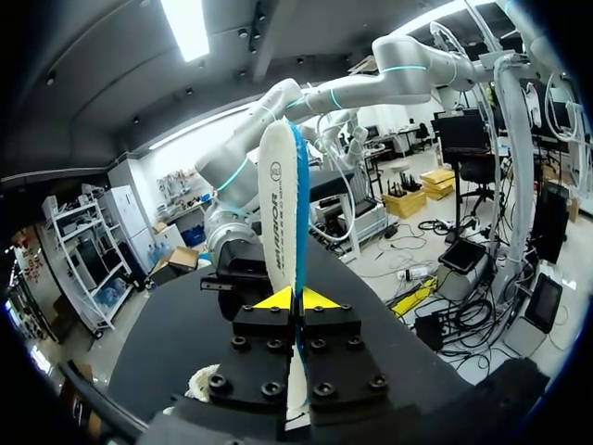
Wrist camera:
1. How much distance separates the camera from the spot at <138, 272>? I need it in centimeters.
About 271.0 cm
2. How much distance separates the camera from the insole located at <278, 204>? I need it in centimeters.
About 11.3 cm
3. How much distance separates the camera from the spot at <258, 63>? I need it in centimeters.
About 296.2 cm
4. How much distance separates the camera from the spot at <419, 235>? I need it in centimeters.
About 161.1 cm
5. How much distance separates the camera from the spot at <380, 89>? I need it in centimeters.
About 36.2 cm
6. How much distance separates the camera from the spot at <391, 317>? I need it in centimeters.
About 25.5 cm
